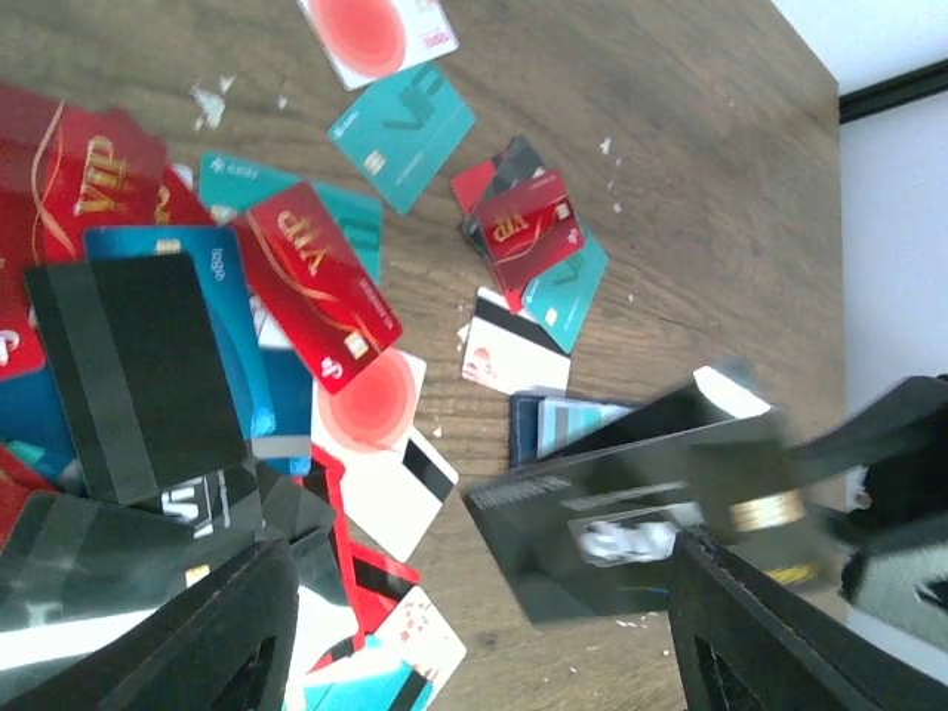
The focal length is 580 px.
### Would pushing the red card at (307, 274) toward the glossy black card at (129, 344) send it rightward in this image?
no

### Would it be wrong to say the gripper is to the left of the glossy black card at (129, 344) in the wrist camera image?
yes

### Suppose the image were accidentally flipped horizontally. Would the red card at (307, 274) then show up to the left or right of the teal card at (557, 296)?
right

### Nudge the blue card at (400, 132) a little leftward in the picture: are the teal card at (557, 296) and the blue card at (400, 132) then further apart or closer together?
further apart

### If two balls were rolled at equal speed straight from the camera, one to the glossy black card at (129, 344) and one to the blue card at (400, 132), which object would be hit first, the blue card at (400, 132) or the glossy black card at (129, 344)?
the glossy black card

